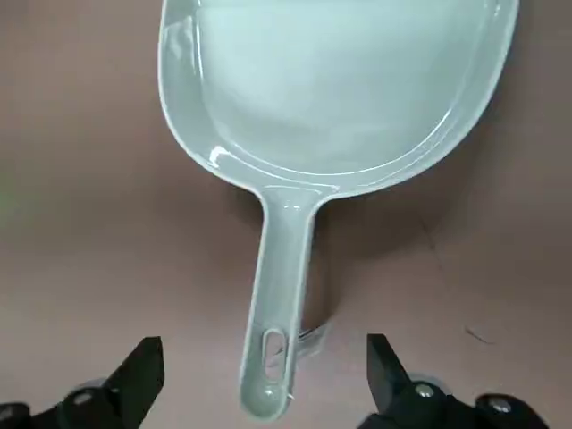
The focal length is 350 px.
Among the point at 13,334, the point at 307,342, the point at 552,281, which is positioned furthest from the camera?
the point at 13,334

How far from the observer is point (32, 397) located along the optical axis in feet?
1.179

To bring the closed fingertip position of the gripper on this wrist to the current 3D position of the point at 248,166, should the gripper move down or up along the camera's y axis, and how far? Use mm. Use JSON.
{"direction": "up", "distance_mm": 90}

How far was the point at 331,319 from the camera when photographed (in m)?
0.269

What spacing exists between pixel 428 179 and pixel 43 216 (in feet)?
1.145

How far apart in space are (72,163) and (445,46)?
12.74 inches

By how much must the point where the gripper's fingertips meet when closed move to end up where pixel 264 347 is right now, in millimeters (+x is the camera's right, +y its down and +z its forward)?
(-5, 20, 40)

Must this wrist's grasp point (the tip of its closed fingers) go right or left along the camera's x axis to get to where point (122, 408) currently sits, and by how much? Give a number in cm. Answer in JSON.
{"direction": "left", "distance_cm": 4.2}

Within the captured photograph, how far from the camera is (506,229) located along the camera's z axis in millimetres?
232

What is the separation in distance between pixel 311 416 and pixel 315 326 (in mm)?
78

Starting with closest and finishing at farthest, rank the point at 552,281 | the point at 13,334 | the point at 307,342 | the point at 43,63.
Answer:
the point at 552,281 → the point at 307,342 → the point at 43,63 → the point at 13,334

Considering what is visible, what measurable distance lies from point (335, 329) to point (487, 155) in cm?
16.6

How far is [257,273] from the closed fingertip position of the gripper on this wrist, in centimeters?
4.9

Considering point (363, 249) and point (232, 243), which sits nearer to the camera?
point (363, 249)

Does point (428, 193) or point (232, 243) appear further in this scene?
point (232, 243)

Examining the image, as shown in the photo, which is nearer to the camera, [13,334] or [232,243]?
[232,243]

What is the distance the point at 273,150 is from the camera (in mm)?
262

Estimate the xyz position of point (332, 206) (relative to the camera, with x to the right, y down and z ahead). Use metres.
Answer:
(0.034, -0.007, 0.261)

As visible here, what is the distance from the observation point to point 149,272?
1.011 feet

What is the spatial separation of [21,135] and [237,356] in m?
0.292

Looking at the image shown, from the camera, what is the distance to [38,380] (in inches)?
13.99

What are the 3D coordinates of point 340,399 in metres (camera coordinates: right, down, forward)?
(0.043, 0.146, 0.273)

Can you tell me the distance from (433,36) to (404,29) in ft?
0.066

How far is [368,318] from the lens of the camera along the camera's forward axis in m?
0.261

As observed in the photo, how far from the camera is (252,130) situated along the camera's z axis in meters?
0.266

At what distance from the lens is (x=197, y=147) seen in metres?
0.234

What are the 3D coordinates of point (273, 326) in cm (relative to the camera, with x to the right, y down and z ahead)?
(-0.8, 6.3, 19.6)
